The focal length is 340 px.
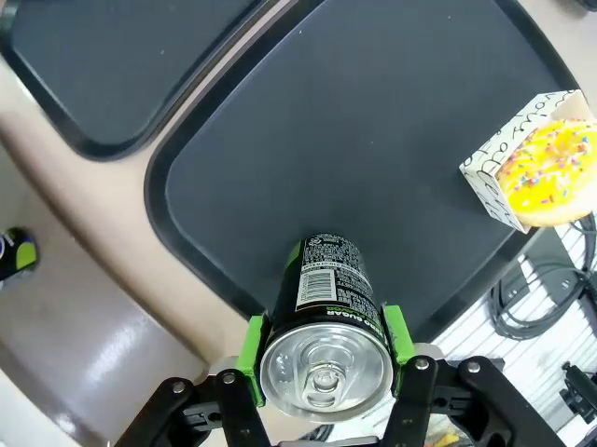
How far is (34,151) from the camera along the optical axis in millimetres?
237

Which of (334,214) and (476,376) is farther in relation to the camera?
(334,214)

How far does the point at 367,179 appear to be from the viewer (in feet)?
0.796

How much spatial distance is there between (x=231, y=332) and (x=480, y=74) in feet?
0.980

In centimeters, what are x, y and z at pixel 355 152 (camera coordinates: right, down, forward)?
(3.7, -6.4, 23.7)

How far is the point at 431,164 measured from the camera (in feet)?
0.783

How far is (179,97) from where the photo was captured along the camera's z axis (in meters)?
0.224

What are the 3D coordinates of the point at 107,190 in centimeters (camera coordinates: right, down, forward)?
(-16.6, -4.2, 24.8)

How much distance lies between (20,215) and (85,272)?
0.099 m

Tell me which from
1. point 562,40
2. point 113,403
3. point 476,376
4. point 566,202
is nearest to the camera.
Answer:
point 476,376

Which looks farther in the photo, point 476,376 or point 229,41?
point 229,41

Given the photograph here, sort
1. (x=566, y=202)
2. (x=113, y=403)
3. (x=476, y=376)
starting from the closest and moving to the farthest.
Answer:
1. (x=476, y=376)
2. (x=566, y=202)
3. (x=113, y=403)

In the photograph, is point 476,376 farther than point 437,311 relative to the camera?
No

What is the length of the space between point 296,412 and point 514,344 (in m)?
0.503

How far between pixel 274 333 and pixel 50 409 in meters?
0.432

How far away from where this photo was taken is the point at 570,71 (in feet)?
0.660

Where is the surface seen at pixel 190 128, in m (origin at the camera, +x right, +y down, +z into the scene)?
(-0.085, -0.083, 0.232)

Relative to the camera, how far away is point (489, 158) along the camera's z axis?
0.208 m

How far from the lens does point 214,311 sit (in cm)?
27.7

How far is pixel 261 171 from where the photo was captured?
0.242 m

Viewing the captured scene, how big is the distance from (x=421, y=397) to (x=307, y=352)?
4.2 cm

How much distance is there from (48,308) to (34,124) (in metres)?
0.190

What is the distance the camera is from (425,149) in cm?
23.6
